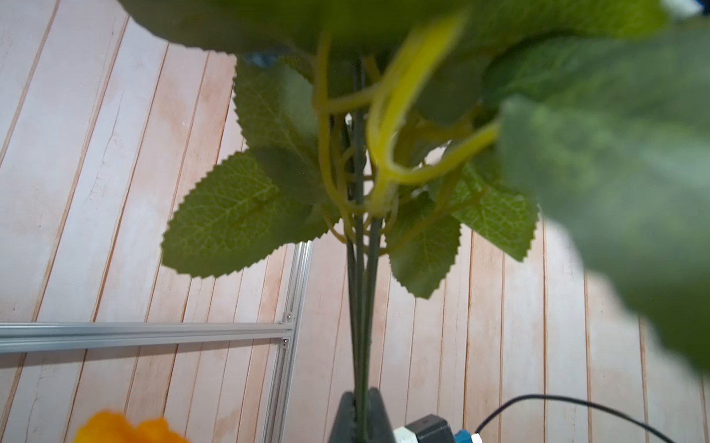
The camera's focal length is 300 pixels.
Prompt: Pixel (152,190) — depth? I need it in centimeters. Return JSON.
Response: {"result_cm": 54.1}

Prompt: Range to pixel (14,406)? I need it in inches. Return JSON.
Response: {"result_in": 15.0}

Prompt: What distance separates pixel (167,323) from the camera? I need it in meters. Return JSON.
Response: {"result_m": 0.514}

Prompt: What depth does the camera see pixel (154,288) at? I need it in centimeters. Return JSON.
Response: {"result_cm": 53.5}

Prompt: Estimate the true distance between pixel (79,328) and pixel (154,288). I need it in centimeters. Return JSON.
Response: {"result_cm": 13.3}

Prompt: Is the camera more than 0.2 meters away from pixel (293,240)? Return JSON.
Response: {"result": false}

